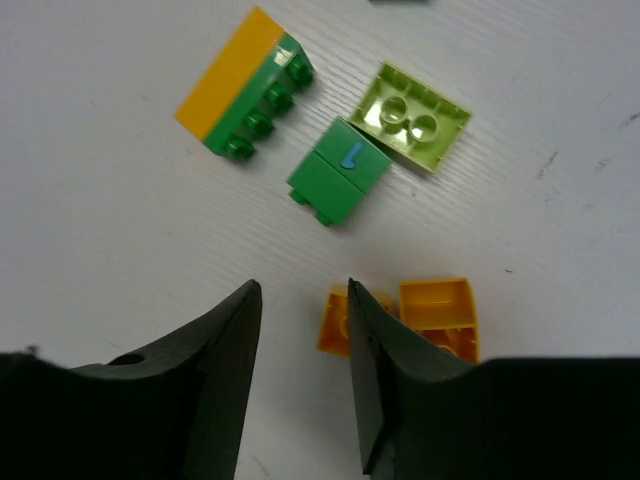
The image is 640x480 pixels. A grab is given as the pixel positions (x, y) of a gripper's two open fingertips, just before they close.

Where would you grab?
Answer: [[300, 144], [382, 213]]

